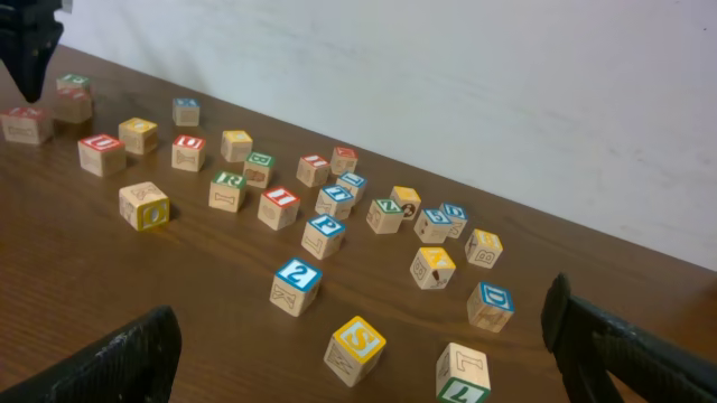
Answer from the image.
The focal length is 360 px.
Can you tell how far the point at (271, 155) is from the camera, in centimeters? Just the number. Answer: 51.3
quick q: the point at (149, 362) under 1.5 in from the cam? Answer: No
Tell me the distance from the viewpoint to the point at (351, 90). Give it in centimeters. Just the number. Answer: 57.9
